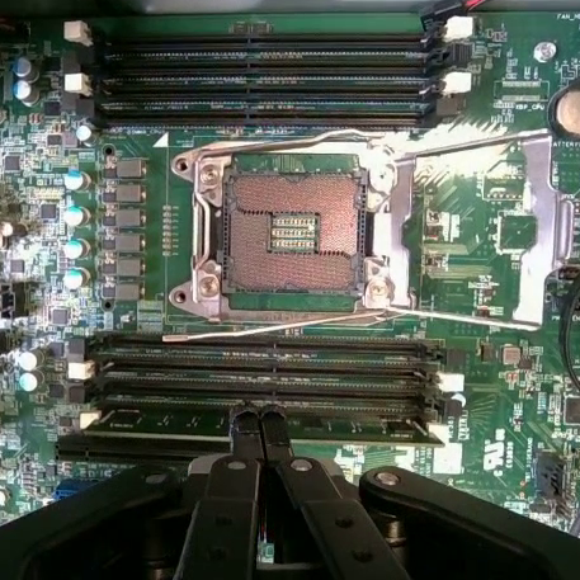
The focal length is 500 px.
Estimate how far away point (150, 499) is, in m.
0.091
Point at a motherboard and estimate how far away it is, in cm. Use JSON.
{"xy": [527, 350], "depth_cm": 20.6}
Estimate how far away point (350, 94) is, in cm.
20.2
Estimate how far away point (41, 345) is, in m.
0.222
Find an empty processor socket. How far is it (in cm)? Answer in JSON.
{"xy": [292, 231], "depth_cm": 21.0}
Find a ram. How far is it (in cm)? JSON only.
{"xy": [198, 425], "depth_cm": 19.9}
